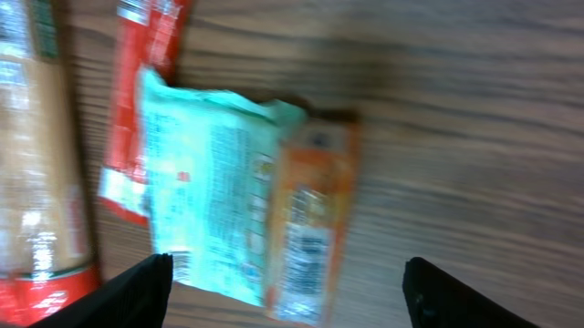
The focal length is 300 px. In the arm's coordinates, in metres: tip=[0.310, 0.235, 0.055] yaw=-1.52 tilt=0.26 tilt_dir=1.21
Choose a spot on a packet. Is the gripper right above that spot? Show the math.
Packet: pixel (213, 132)
Where the gripper would land: (294, 256)
Gap right in the picture ≈ -0.043 m
Gap up in the picture ≈ 0.035 m
Picture right, in the arm's axes = (cos(yaw), sin(yaw)) = (cos(-1.52), sin(-1.52)) = (0.051, -0.999)
Picture up, in the arm's axes = (-sin(yaw), cos(yaw)) = (0.999, 0.051)
Move = gap right * picture right + gap up * picture up = -0.043 * (0.051, -0.999) + 0.035 * (0.999, 0.051) = (0.033, 0.045) m
Goal = tip + move = (0.310, 0.235) + (0.033, 0.045) = (0.343, 0.280) m
Distance to move = sqrt(0.033^2 + 0.045^2) = 0.056 m
Lined up (within 0.02 m)? 0.056 >= 0.02, so no
